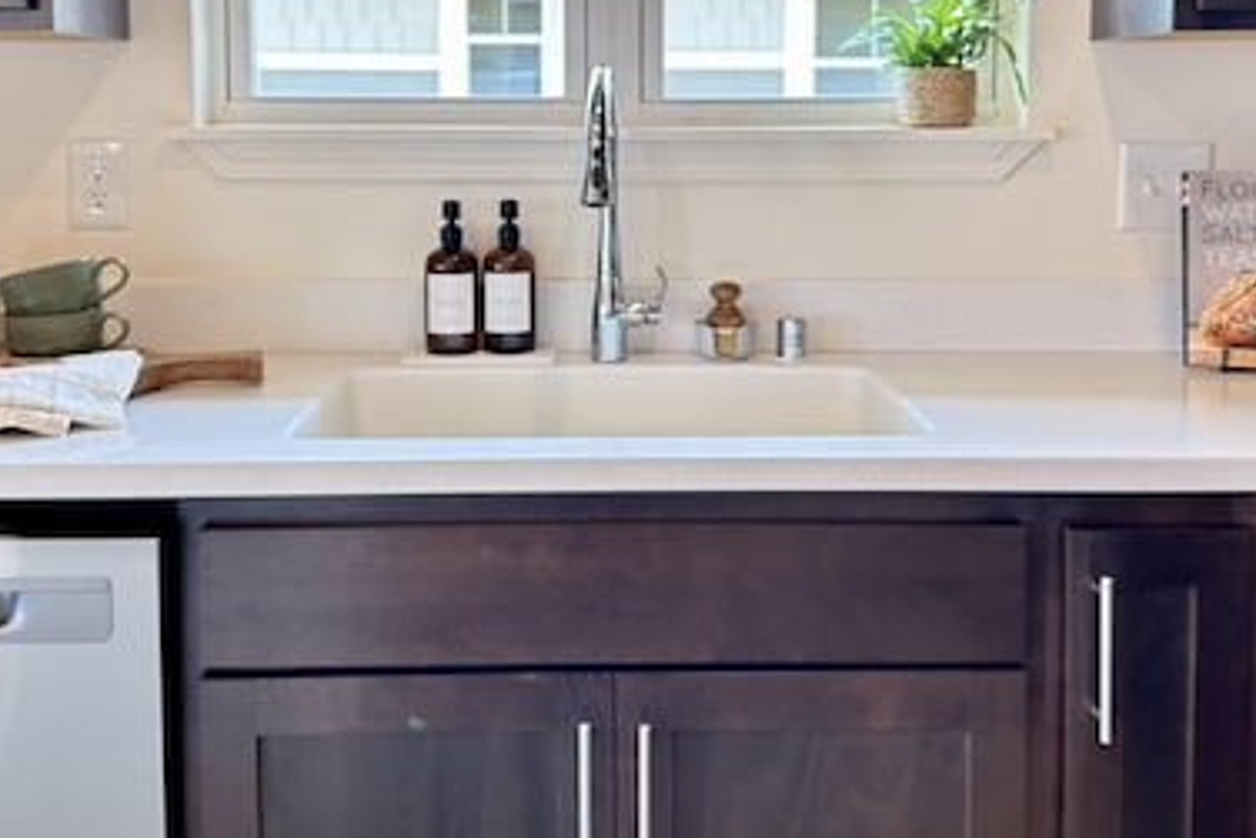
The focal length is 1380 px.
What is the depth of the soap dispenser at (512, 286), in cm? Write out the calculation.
Edge pixels: (509, 198), (509, 354)
Real span ≈ 21.3 cm
Span in pixels = 354 − 198 = 156 px
Depth = focal length × real span ÷ span in pixels = 1380 × 21.3 ÷ 156 = 188.4 cm
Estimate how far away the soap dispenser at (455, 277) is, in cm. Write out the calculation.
Edge pixels: (452, 198), (451, 355)
Real span ≈ 21.3 cm
Span in pixels = √((452 − 451)² + (355 − 198)²) = 157 px
Depth = focal length × real span ÷ span in pixels = 1380 × 21.3 ÷ 157 = 187.2 cm
